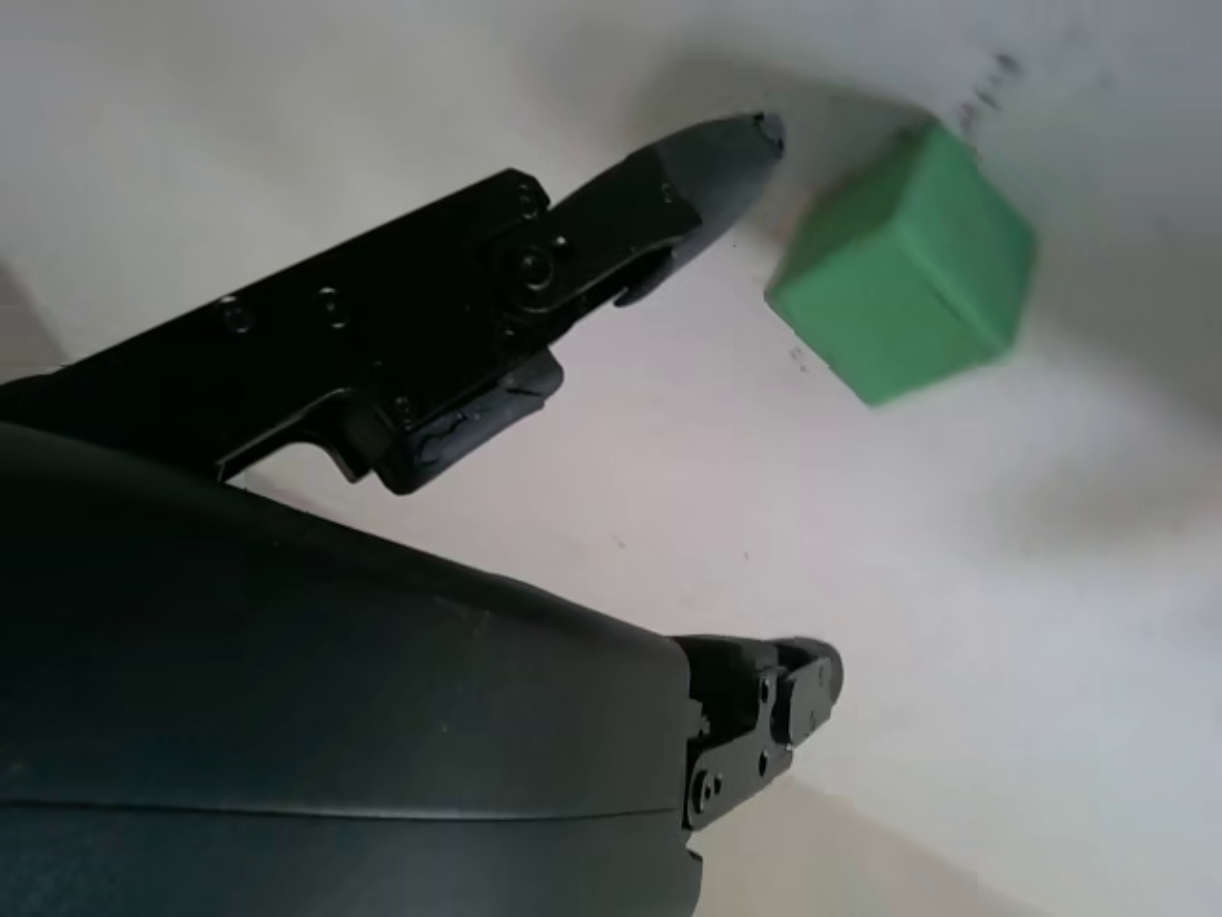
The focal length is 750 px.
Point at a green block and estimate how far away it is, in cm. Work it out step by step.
Pixel: (907, 268)
Edge pixels: (818, 352), (1004, 201)
Span in pixels = √((1004 - 818)² + (352 - 201)²) = 240 px
Physical span ≈ 6.4 cm
Distance from the camera = focal length · physical span / span in pixels = 750 · 6.4 / 240 = 20.0 cm
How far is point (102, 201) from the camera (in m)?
0.44
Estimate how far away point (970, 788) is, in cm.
51.6
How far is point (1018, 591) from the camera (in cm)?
33.4
